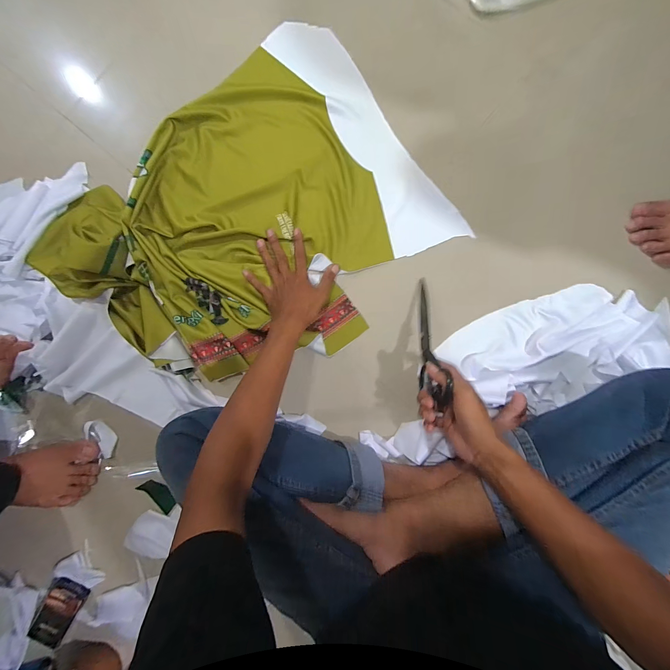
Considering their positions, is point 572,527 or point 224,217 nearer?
point 572,527

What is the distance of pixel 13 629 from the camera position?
48.8 cm

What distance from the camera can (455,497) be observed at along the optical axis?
42.4 cm

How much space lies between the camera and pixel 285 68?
0.549m

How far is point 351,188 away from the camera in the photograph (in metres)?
0.538

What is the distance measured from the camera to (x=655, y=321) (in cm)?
50.6

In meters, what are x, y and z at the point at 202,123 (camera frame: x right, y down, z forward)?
(-0.235, -0.375, 0.547)

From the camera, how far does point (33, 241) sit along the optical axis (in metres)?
0.528

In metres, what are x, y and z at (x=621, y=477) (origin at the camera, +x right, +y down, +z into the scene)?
(0.333, 0.166, 0.359)

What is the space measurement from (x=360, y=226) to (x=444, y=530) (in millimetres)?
473

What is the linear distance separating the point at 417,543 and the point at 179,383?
42.2cm

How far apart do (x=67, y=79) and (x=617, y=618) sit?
7.686 ft

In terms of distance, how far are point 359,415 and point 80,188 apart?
63.2 centimetres

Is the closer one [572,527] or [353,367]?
[572,527]

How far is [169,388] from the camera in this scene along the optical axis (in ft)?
1.690

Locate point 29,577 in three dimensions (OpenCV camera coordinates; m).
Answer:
(-0.489, 0.388, 0.494)

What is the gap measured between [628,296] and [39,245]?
3.228 feet

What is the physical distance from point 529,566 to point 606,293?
43.2cm

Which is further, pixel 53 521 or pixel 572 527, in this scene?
pixel 53 521

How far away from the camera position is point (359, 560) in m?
0.397

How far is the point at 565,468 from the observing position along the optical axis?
0.375 m
